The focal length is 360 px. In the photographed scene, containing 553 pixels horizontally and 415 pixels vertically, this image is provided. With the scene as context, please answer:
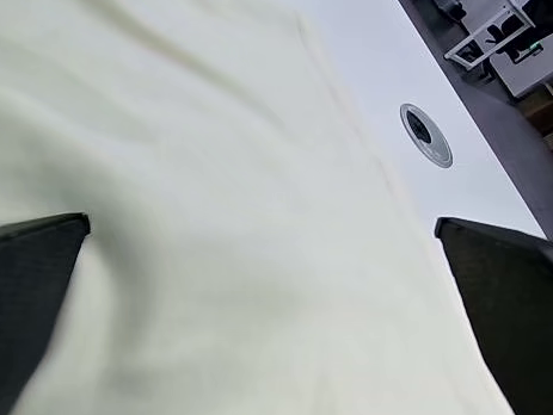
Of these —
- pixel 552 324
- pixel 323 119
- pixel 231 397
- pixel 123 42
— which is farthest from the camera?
pixel 323 119

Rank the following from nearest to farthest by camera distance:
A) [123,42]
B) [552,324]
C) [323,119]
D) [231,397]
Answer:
1. [552,324]
2. [231,397]
3. [123,42]
4. [323,119]

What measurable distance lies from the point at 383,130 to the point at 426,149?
1.99 inches

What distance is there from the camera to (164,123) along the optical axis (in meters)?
0.130

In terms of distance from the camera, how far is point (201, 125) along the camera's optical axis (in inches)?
5.58

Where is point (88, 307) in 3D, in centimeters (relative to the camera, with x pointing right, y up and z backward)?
(-4.7, -2.5, -9.0)

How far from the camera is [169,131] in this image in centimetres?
12.9

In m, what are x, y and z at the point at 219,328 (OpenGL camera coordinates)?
(-0.016, -0.035, -0.104)

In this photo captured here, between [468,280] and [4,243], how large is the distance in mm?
97

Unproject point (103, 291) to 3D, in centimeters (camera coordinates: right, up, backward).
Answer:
(-4.5, -2.2, -9.3)

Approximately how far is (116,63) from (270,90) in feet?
0.253

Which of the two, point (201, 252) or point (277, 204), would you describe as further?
point (277, 204)

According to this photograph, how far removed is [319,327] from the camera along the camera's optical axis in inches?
5.02

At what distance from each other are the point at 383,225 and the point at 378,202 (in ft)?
0.049

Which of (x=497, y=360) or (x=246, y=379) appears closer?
(x=497, y=360)

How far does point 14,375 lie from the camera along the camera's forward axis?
0.067 metres

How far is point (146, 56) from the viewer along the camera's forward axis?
0.461 feet

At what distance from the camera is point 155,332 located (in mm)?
93

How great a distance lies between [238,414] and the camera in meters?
0.096

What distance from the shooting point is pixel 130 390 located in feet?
0.280

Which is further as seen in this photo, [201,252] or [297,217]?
[297,217]

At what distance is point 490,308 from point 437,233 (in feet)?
0.090

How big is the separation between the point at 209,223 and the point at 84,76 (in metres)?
0.065
